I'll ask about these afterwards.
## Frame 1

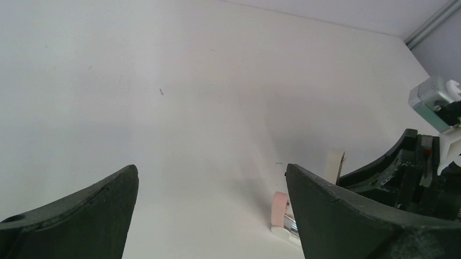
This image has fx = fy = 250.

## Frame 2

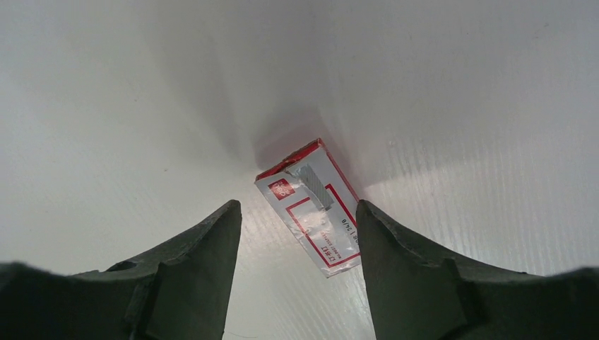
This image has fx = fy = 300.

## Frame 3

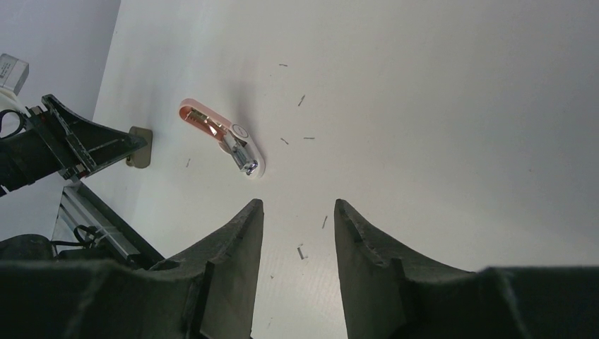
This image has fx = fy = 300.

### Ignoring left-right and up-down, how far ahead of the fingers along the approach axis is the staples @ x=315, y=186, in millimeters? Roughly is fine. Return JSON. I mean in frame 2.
{"answer_mm": 8}

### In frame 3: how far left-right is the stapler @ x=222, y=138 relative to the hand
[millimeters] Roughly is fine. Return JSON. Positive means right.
{"right_mm": -86}

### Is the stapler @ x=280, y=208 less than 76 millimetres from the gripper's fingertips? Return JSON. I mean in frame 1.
{"answer": false}

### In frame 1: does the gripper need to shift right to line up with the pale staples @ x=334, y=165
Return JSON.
{"answer": true}

